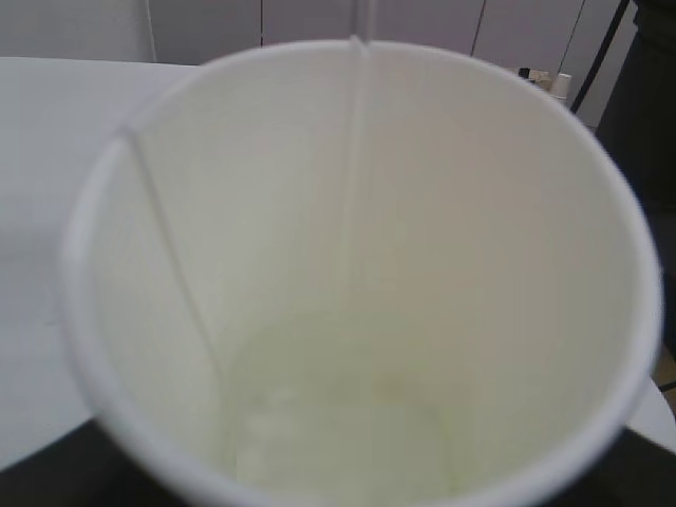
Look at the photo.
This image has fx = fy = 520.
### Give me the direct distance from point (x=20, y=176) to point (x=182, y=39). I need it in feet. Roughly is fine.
5 feet

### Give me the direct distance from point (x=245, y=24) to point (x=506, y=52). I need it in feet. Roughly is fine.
3 feet

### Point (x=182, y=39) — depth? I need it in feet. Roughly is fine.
6 feet

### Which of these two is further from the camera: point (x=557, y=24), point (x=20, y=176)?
point (x=557, y=24)

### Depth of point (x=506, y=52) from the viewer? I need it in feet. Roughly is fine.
7 feet

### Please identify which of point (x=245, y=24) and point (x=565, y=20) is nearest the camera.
point (x=245, y=24)

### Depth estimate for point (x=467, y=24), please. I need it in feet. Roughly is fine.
6 feet

